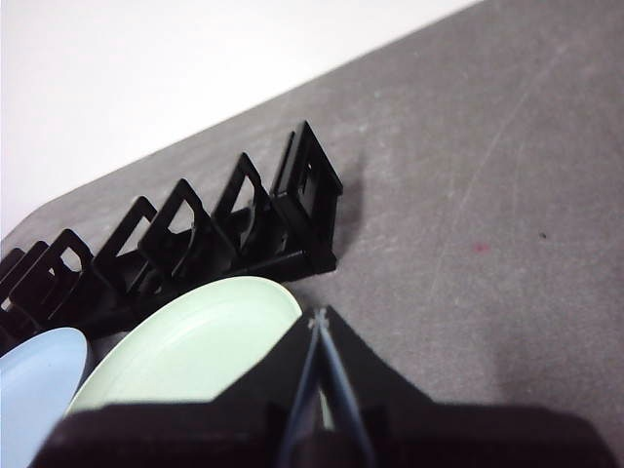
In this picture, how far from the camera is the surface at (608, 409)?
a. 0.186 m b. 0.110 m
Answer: a
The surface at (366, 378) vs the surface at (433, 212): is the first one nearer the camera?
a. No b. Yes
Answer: b
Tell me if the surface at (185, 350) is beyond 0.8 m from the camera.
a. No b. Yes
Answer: a
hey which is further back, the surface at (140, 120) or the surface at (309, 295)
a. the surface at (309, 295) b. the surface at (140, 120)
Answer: b
